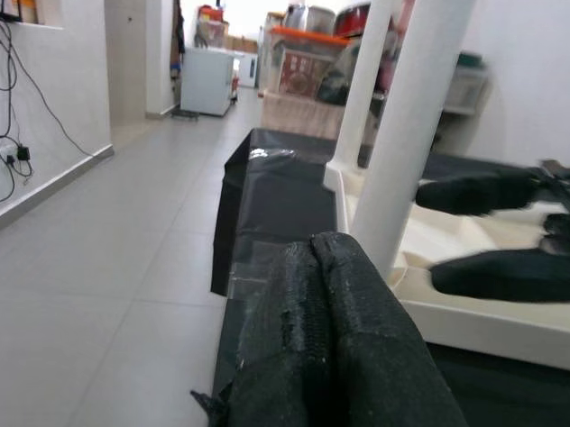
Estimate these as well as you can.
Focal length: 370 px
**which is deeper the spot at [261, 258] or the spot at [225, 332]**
spot at [261, 258]

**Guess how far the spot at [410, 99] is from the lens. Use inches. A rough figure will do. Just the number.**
9

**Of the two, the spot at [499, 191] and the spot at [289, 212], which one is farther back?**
spot at [289, 212]

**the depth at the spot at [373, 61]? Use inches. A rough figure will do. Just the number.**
21

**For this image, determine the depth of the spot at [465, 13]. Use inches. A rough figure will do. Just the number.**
8

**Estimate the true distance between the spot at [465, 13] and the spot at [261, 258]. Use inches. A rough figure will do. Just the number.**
11

